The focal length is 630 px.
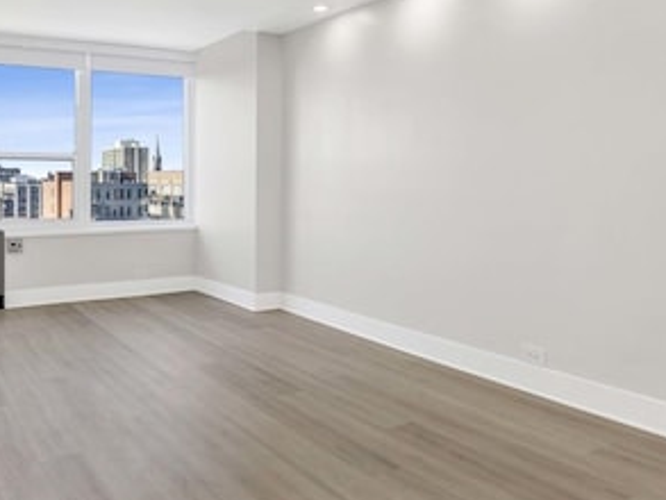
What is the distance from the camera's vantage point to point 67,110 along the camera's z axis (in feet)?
19.8

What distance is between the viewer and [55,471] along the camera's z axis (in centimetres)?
264

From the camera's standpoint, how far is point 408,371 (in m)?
4.42

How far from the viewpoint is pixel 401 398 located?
3885mm

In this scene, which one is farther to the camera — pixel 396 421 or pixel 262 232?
pixel 262 232

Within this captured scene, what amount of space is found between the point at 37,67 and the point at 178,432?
172 inches

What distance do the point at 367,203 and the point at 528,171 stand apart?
1387 mm

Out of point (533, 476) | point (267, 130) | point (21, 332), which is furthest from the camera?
point (267, 130)

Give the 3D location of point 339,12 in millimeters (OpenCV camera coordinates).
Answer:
(42, -1979, 5200)

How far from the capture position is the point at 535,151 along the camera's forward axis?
402cm

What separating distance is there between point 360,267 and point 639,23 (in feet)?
8.32

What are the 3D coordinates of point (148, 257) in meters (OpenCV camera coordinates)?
(-1.96, 0.09, 6.51)

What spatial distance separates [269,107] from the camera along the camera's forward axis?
19.2ft

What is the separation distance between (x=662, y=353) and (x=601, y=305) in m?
0.35

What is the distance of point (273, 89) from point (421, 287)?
239 centimetres

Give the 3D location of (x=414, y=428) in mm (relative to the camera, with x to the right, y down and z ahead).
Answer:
(374, 885, 3468)

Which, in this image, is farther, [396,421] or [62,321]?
[62,321]

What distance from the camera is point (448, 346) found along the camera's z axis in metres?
4.58

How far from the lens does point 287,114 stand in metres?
5.90

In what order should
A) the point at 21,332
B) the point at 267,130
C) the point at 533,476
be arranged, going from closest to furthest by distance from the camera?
the point at 533,476 < the point at 21,332 < the point at 267,130

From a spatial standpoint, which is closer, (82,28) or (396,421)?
(396,421)

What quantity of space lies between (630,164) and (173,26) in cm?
389

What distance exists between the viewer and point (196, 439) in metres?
3.09
